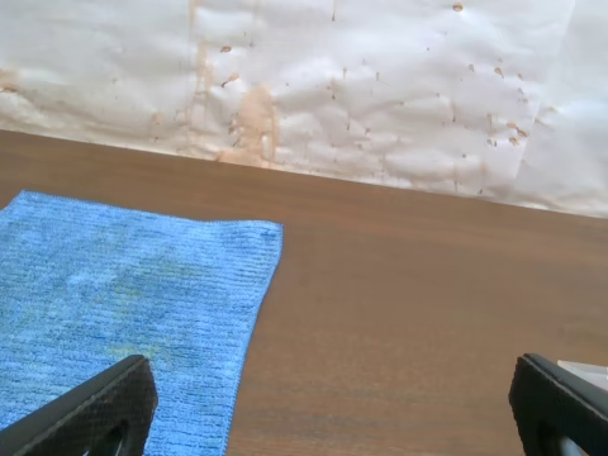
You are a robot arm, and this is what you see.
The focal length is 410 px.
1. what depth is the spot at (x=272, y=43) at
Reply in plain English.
Around 0.534 meters.
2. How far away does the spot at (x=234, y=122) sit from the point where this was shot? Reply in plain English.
The depth is 0.581 meters.
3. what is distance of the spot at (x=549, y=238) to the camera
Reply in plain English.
Approximately 0.517 meters.
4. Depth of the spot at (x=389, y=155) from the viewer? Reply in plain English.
Maybe 0.585 meters.
